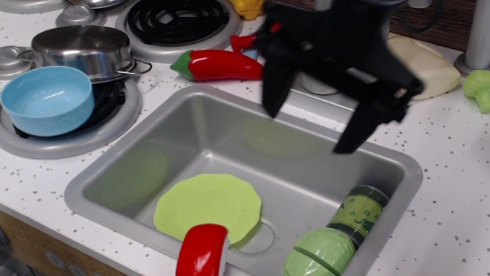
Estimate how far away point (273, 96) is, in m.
0.36
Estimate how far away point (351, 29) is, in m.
0.31
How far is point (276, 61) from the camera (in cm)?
34.3
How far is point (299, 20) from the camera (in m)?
0.34
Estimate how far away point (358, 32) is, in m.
0.31
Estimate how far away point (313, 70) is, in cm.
35.0
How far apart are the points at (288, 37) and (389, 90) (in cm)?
6.4
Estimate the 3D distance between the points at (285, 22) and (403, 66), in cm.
7.0
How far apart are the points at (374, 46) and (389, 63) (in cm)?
1.4
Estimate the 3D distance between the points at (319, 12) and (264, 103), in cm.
6.4
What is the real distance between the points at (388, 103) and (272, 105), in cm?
7.3
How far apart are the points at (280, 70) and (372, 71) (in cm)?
5.3
